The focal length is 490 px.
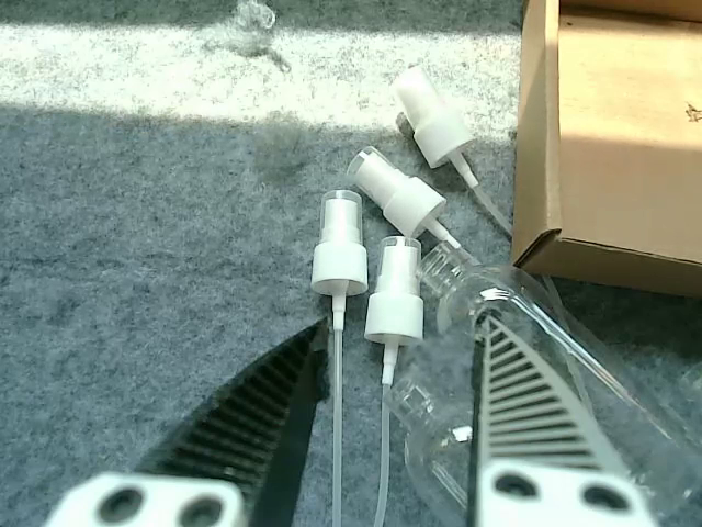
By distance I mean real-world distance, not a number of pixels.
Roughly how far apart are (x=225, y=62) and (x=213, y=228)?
0.295 ft

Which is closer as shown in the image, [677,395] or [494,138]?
[677,395]

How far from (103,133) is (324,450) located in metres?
0.18

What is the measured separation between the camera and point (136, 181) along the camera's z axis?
0.753 feet

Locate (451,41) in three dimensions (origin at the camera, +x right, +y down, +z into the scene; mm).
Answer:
(51, -111, 250)

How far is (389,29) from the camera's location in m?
0.25

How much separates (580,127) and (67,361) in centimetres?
24.6

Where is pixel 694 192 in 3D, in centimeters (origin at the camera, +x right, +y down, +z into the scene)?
(15.2, -3.1, 21.9)

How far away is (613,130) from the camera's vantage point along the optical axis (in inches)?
9.01

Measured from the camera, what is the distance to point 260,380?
0.363 ft

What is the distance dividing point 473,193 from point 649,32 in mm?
127

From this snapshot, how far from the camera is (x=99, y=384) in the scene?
201 millimetres

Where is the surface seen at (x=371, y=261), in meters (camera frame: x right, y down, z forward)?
(0.009, 0.000, 0.215)

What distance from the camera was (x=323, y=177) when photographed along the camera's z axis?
228mm

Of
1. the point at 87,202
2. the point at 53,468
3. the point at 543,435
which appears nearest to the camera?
the point at 543,435

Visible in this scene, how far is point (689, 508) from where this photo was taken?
0.18m

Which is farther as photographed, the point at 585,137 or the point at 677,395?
the point at 585,137

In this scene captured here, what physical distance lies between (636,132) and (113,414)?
0.26 m

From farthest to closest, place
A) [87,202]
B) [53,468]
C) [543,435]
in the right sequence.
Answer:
[87,202] → [53,468] → [543,435]

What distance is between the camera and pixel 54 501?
18.7cm

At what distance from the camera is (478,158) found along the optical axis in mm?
229

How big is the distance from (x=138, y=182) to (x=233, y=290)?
0.07m

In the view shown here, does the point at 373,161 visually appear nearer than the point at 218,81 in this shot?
Yes
